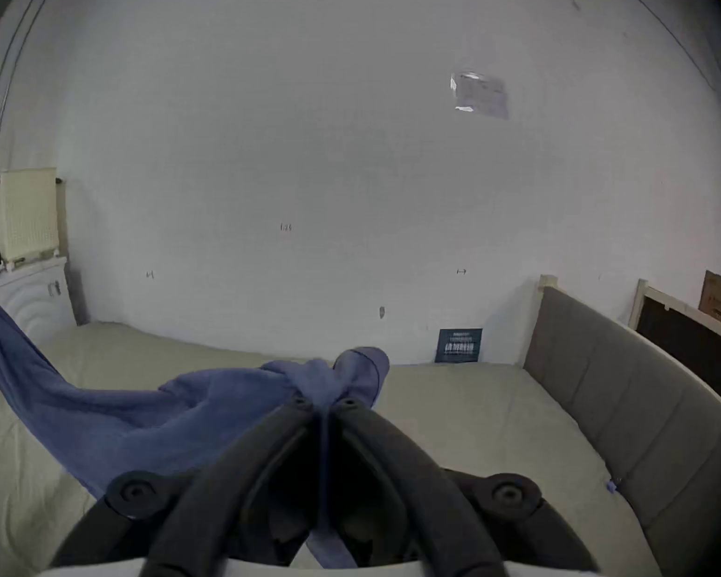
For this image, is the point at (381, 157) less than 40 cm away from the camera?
no
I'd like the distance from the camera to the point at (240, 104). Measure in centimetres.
about 70.2 cm
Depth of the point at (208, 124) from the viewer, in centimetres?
about 71.6 cm
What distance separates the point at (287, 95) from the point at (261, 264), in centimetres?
about 59.9 cm
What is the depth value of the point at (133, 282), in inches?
about 35.0 in
